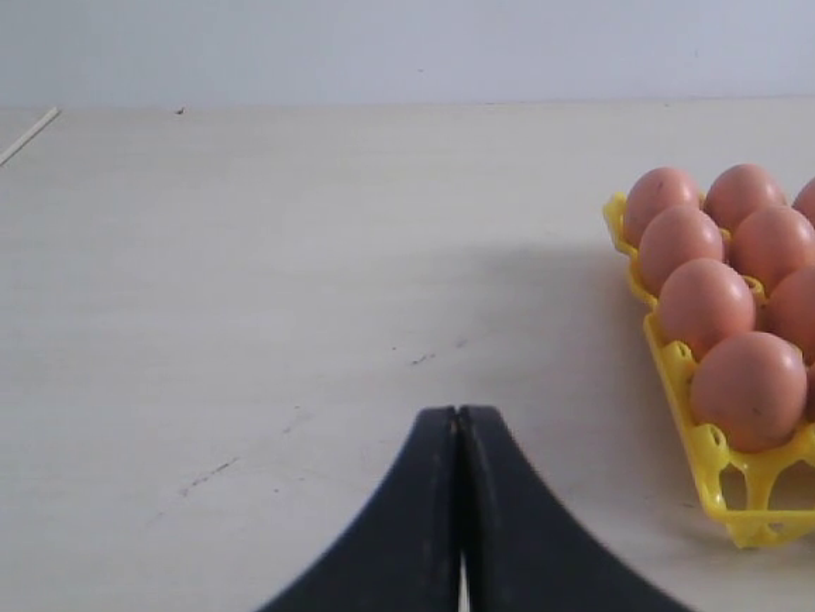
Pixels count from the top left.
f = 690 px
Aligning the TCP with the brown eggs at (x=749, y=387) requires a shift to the right.
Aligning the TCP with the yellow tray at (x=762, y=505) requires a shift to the right.
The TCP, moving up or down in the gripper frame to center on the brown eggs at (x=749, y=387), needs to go 6.4 cm down.
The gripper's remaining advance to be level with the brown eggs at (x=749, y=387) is 13.7 cm.
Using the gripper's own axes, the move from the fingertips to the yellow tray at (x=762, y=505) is 12.0 cm to the right, 10.7 cm down and 12.2 cm forward.
